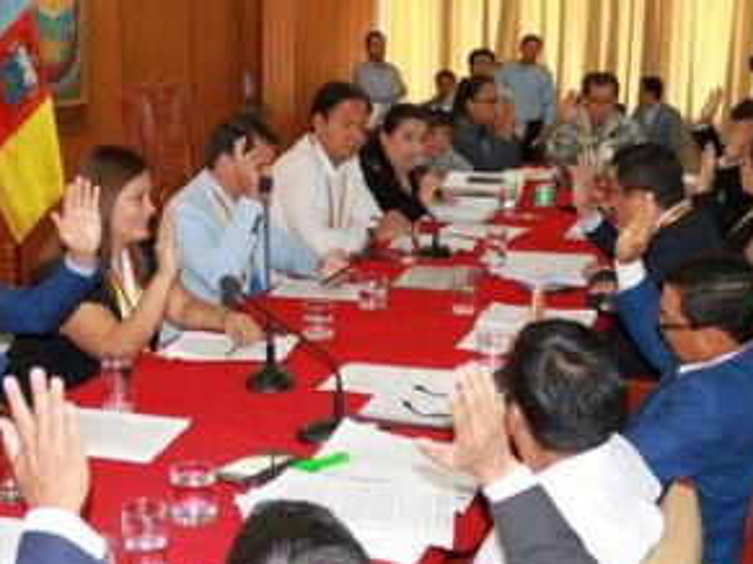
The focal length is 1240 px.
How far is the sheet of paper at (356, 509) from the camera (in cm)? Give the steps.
Edge pixels: (240, 496), (455, 519)
Real span ≈ 40.9 cm
Apparent span = √((455 - 240)² + (519 - 496)²) = 216 px
Distance from the camera = focal length × real span / apparent span = 1240 × 40.9 / 216 = 234.8 cm
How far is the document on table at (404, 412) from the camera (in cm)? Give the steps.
Edge pixels: (357, 411), (451, 418)
Real span ≈ 22.0 cm
Apparent span = √((451 - 357)² + (418 - 411)²) = 94 px
Distance from the camera = focal length × real span / apparent span = 1240 × 22.0 / 94 = 290.2 cm
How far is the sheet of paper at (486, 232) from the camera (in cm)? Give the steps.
Edge pixels: (441, 227), (529, 233)
Real span ≈ 38.8 cm
Apparent span = √((529 - 441)² + (233 - 227)²) = 88 px
Distance from the camera = focal length × real span / apparent span = 1240 × 38.8 / 88 = 546.7 cm
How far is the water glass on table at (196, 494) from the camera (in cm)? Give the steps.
Edge pixels: (193, 461), (193, 528)
Real span ≈ 12.8 cm
Apparent span = 528 - 461 = 67 px
Distance from the camera = focal length × real span / apparent span = 1240 × 12.8 / 67 = 236.9 cm
